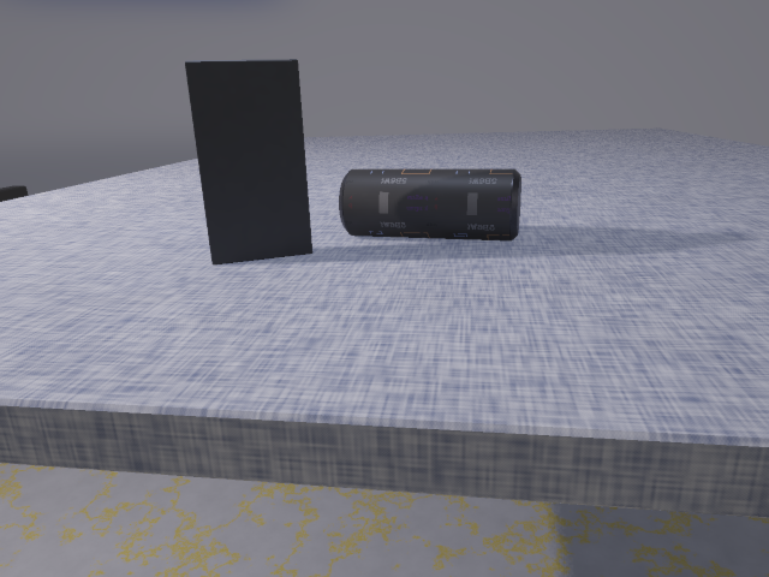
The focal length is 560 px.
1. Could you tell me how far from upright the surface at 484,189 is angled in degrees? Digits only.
35
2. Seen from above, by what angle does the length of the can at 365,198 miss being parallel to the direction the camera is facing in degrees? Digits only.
73
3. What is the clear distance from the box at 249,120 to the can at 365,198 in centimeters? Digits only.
3
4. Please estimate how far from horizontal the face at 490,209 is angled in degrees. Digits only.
87
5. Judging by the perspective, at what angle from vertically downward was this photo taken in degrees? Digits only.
72
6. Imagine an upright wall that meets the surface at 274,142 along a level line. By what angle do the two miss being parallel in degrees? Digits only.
0
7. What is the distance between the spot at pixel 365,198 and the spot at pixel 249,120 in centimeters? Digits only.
10
